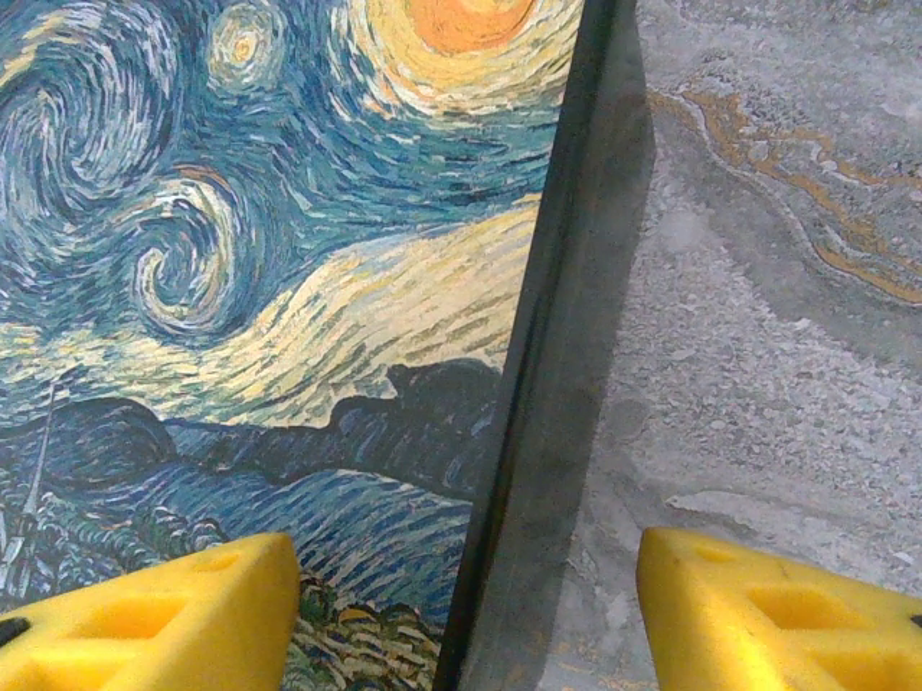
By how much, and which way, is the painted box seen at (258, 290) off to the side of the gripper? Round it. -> For the painted box seen at (258, 290): 4 cm left.
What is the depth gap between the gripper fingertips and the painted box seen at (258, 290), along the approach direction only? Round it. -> I'd say 3 cm.
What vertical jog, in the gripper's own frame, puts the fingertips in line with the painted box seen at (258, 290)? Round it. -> I'd say 4 cm up.
